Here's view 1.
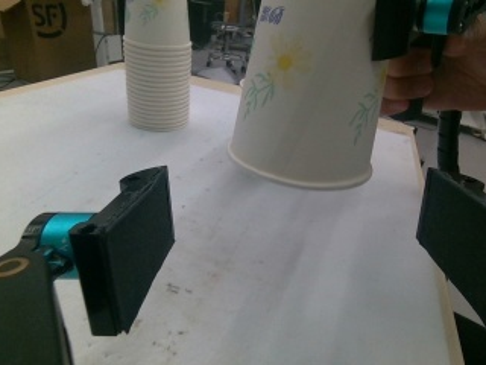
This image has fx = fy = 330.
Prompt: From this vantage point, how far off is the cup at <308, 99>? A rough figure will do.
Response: The cup at <308, 99> lies at roughly 12 cm from the camera.

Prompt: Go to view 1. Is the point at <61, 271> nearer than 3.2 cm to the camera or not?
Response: nope

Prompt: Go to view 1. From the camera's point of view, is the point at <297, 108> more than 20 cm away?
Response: nope

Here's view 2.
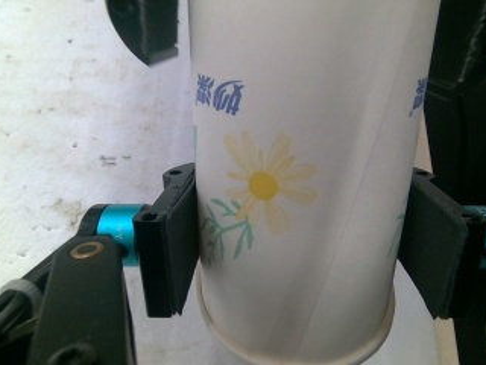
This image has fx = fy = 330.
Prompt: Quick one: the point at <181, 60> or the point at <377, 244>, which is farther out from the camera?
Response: In this photo, of the point at <377, 244> and the point at <181, 60>, the more distant one is the point at <181, 60>.

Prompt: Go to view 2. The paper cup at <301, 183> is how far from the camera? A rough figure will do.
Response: The estimated depth of the paper cup at <301, 183> from the camera is 6 cm.

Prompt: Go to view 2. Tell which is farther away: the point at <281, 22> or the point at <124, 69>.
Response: Between the point at <281, 22> and the point at <124, 69>, the object deeper in the scene is the point at <124, 69>.

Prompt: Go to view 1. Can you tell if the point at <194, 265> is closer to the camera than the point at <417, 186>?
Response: yep

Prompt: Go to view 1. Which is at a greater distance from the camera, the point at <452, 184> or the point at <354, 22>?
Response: Of the point at <452, 184> and the point at <354, 22>, the one with the larger depth is the point at <354, 22>.

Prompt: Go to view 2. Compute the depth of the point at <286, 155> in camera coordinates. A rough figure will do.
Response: In camera coordinates, the point at <286, 155> has a depth of 6 cm.

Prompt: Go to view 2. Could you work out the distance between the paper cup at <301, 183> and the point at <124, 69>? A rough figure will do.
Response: distance from the paper cup at <301, 183> to the point at <124, 69> is roughly 17 cm

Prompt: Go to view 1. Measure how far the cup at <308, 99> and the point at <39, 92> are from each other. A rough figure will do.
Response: Measured point to point, the cup at <308, 99> and the point at <39, 92> are 46 cm apart.

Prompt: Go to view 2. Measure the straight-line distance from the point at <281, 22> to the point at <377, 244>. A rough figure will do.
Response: Going straight from the point at <281, 22> to the point at <377, 244> covers 5 cm.

